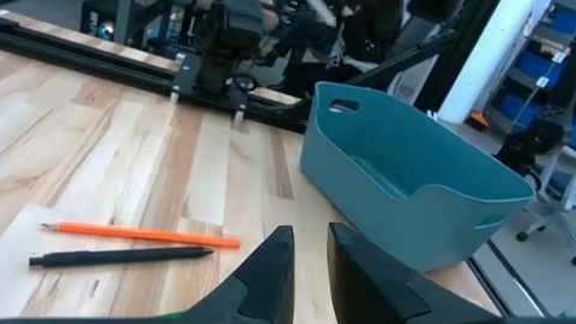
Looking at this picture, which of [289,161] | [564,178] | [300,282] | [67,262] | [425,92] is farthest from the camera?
[564,178]

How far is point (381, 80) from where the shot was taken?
669 mm

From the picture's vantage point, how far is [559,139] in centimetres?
74.3

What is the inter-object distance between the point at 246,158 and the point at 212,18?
22.7 centimetres

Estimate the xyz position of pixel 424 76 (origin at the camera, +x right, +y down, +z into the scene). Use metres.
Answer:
(0.232, -0.146, 0.683)

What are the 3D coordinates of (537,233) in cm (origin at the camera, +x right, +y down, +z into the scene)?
(186.2, 53.8, 296.1)

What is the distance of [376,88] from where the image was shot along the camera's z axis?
680 mm

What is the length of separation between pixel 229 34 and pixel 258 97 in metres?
0.167

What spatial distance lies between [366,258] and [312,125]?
448mm

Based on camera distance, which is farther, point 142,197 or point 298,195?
point 298,195

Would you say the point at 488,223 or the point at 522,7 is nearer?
the point at 488,223

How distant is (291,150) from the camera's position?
622 millimetres

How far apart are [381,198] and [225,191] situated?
178 millimetres

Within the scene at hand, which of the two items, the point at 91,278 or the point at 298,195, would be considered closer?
the point at 91,278

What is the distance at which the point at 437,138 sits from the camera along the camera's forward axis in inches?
22.73

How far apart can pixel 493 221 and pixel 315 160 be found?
0.220 metres

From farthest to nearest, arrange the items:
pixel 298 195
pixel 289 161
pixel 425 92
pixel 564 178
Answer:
pixel 564 178
pixel 425 92
pixel 289 161
pixel 298 195

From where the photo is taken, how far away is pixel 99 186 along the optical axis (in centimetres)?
38.9

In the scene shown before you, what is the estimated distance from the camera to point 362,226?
18.42 inches

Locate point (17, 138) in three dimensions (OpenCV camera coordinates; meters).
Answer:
(-0.290, -0.026, 0.406)

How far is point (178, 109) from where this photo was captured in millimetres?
612

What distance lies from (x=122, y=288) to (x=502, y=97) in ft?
18.319

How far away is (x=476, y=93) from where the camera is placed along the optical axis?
4717mm
